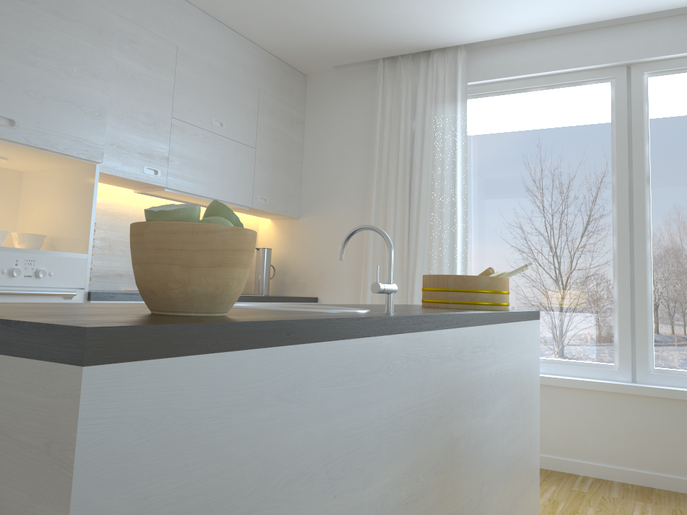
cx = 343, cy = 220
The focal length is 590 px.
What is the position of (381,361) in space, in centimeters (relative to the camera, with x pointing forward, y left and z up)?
(122, -8, -29)

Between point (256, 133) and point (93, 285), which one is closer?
point (93, 285)

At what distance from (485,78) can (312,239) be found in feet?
5.60

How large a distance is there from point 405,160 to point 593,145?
122 cm

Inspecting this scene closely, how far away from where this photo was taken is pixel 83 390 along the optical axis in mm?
605

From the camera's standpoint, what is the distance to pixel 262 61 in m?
4.24

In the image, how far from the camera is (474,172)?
4084mm

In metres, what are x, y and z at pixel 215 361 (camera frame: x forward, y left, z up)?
(0.78, 0.17, -0.19)

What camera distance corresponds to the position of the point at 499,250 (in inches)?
155

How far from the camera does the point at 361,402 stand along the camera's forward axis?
114 cm

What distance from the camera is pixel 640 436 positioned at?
10.9 feet

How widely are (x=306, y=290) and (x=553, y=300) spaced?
1.78 meters

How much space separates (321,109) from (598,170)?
6.81 feet

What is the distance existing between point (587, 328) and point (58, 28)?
10.8 ft

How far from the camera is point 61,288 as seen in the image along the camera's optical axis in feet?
8.62

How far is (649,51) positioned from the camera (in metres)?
3.56

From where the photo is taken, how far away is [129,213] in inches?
144

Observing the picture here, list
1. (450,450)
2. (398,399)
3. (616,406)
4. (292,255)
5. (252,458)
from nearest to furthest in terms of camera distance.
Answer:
1. (252,458)
2. (398,399)
3. (450,450)
4. (616,406)
5. (292,255)

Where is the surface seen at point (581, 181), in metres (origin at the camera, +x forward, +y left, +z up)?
(3.74, -1.50, 0.24)

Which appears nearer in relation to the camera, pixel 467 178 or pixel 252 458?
pixel 252 458

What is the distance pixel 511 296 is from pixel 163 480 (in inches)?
135

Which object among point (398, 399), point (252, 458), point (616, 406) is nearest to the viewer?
point (252, 458)

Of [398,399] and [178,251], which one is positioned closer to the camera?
[178,251]
